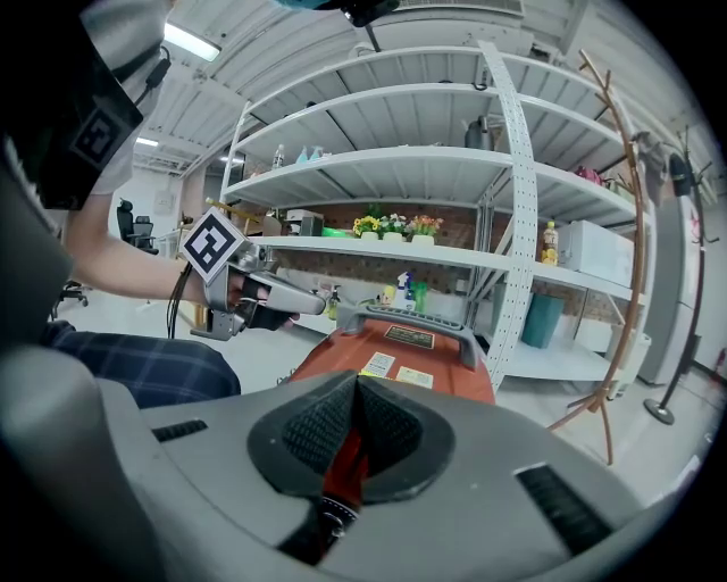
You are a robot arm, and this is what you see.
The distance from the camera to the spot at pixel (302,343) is 96.4 cm.
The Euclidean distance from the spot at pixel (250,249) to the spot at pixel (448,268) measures 126.1 cm.
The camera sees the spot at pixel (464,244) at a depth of 112.3 cm.
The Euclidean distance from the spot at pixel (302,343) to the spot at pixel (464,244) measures 128.3 cm.
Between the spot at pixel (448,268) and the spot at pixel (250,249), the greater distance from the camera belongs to the spot at pixel (448,268).
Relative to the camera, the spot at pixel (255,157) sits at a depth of 122.7 cm.
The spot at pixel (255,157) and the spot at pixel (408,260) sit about 169.1 cm from each other.
